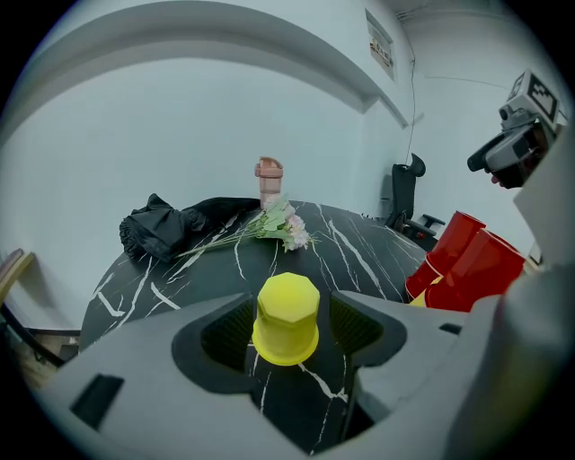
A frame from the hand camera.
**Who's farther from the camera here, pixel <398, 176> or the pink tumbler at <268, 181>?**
Pixel <398, 176>.

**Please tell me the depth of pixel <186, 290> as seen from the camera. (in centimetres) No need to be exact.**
16 cm.

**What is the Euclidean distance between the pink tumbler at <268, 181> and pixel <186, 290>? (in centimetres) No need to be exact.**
38 cm.

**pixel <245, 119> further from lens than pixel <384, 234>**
Yes.

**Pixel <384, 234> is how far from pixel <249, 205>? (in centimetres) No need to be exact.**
46 cm.

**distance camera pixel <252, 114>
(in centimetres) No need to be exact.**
45 cm.

